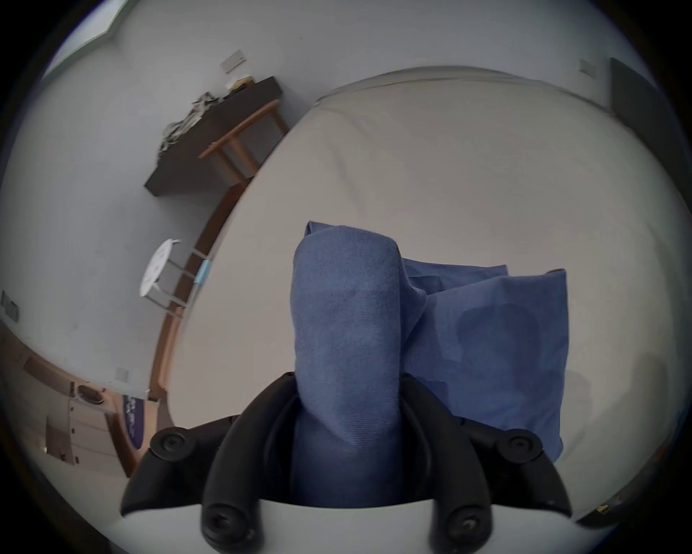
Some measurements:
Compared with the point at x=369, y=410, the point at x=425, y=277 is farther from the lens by 10.5 cm.
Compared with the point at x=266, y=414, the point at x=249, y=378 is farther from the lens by 13.6 cm.
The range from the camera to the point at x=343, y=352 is 7.6 cm.
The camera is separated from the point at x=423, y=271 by 18.3 cm.
